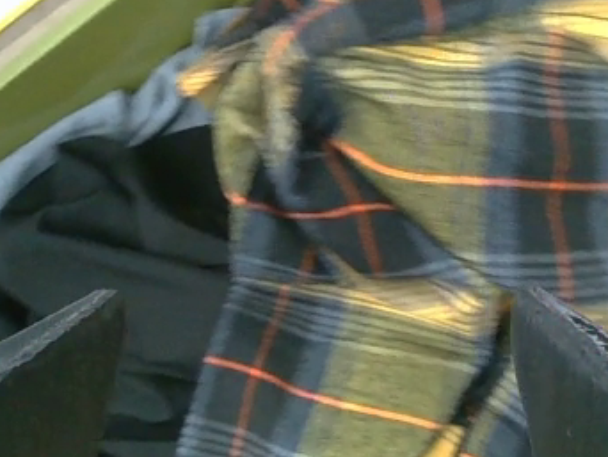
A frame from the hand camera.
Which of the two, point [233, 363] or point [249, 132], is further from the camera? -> My answer is point [233, 363].
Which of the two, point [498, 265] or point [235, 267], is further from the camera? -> My answer is point [235, 267].
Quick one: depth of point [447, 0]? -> That's 187 mm.
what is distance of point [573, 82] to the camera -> It's about 203 mm away.
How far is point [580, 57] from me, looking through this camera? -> Depth: 204 mm.
